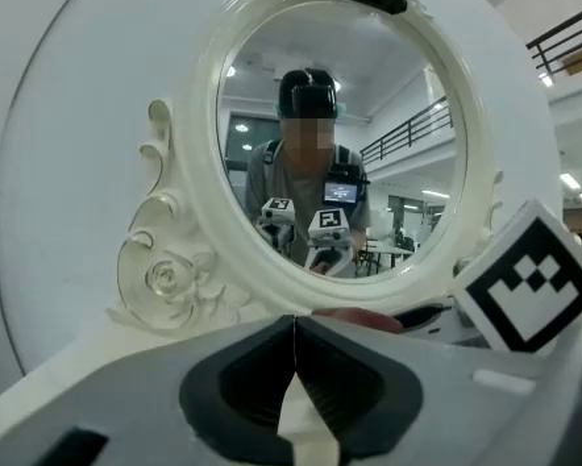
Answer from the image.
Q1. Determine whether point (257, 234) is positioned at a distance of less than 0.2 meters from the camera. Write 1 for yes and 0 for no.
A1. 0

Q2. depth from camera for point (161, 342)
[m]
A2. Looks like 0.224 meters.

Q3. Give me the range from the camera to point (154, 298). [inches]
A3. I'd estimate 8.7 inches.

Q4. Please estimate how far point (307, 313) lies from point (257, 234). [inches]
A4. I'd say 4.6 inches.

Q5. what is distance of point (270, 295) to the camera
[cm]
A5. I'd say 23.7 centimeters.

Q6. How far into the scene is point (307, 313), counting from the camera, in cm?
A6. 24.3 centimeters.

